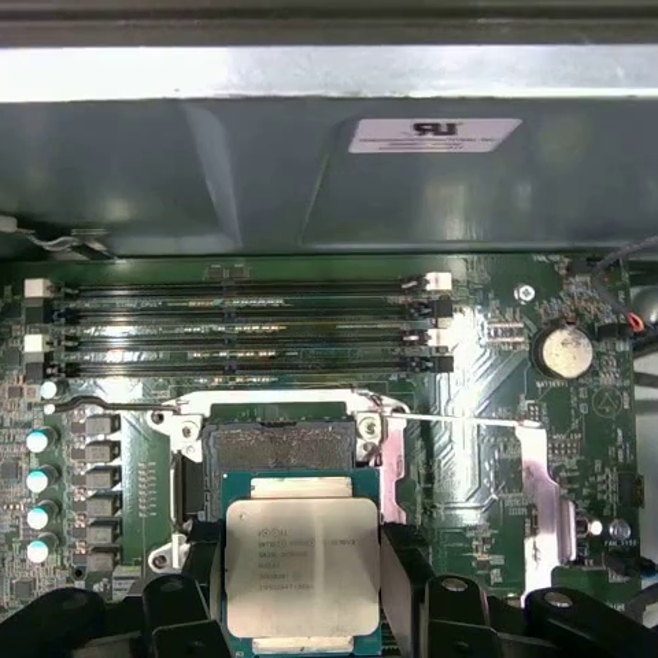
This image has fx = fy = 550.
how wide the coin battery is, in cm? A rough figure will do. Digits only.
2
which is deeper the cpu or the open black socket
open black socket
